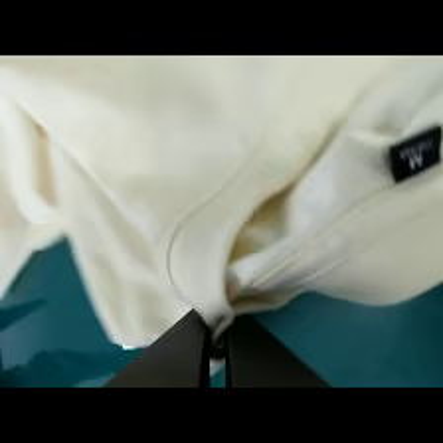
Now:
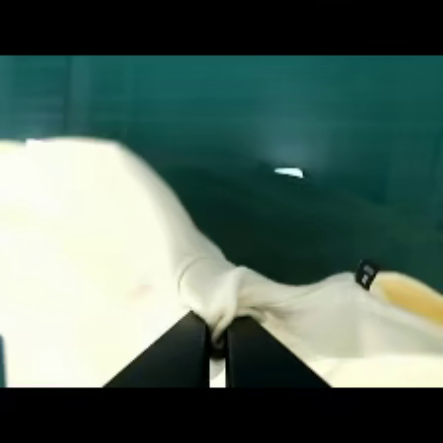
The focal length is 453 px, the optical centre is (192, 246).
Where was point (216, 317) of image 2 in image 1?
moved
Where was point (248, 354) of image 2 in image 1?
on the gripper
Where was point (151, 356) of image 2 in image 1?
on the gripper
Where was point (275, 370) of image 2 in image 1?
on the gripper
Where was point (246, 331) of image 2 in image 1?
on the gripper
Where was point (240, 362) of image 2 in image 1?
on the gripper
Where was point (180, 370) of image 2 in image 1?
on the gripper
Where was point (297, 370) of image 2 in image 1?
on the gripper
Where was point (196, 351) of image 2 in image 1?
on the gripper
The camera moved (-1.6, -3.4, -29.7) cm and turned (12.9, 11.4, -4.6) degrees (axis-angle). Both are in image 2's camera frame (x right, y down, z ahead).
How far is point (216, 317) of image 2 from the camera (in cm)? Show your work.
Match in image 1: it moved, so can't triangulate
Depth by eye ≈ 14.6 cm
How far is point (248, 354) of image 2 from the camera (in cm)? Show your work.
Match in image 1: it moves with the camera, so can't triangulate
Depth by eye ≈ 11.9 cm
